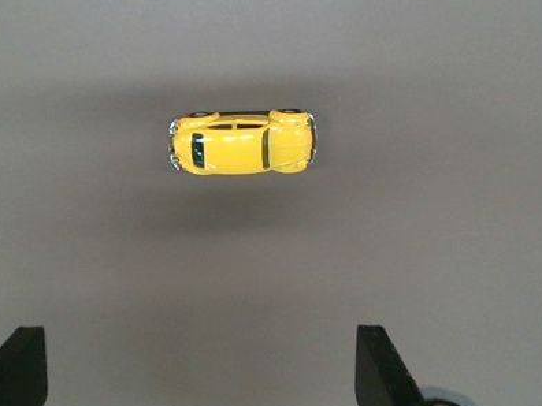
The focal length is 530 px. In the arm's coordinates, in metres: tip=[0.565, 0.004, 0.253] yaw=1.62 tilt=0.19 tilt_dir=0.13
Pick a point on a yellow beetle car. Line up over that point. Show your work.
Yellow beetle car: pixel (241, 141)
Where the gripper would land: (215, 135)
Offset right in the image ~ 0.019 m
Offset up in the image ~ -0.004 m
Image right, in the arm's axes = (cos(yaw), sin(yaw)) = (cos(1.62), sin(1.62)) = (-0.049, 0.999)
Image up, in the arm's axes = (-sin(yaw), cos(yaw)) = (-0.999, -0.049)
Move = offset right * image right + offset up * image up = 0.019 * (-0.049, 0.999) + (-0.004) * (-0.999, -0.049) = (0.003, 0.019) m
Goal = tip + move = (0.565, 0.004) + (0.003, 0.019) = (0.568, 0.023) m
Distance to move = sqrt(0.003**2 + 0.019**2) = 0.019 m
Lined up already (within 0.02 m)? 0.019 < 0.02, so yes
